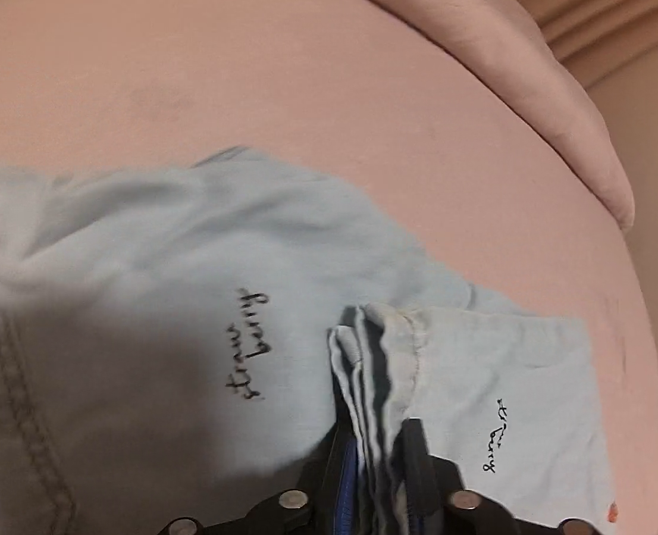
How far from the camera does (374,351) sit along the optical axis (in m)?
0.130

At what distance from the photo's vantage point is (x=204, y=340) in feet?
0.371

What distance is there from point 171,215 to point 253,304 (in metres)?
0.043

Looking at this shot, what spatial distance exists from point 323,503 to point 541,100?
16.92 inches

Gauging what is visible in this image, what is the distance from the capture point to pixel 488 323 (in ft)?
0.555

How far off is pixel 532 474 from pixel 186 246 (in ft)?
0.626

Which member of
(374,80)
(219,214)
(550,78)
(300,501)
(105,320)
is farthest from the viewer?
(550,78)

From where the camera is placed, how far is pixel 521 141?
0.339 metres

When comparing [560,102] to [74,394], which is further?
[560,102]

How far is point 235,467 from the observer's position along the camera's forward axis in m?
0.101

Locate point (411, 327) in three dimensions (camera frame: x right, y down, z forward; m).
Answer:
(0.032, 0.023, 0.142)

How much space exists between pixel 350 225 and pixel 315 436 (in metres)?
0.084

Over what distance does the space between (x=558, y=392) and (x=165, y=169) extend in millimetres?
234

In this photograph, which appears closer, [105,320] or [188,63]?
[105,320]

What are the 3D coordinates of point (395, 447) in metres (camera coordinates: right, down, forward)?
(0.021, 0.059, 0.109)

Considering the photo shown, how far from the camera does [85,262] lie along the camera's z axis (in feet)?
0.322

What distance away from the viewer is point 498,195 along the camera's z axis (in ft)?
0.808

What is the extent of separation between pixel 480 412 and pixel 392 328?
0.198ft

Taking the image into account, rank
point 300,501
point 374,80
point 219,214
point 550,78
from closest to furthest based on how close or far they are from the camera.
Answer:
point 300,501 < point 219,214 < point 374,80 < point 550,78

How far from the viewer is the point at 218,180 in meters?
0.132

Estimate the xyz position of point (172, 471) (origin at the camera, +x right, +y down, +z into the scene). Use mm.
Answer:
(-50, 58, 92)

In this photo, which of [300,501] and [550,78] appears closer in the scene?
[300,501]

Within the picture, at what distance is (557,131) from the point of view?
1.199 feet
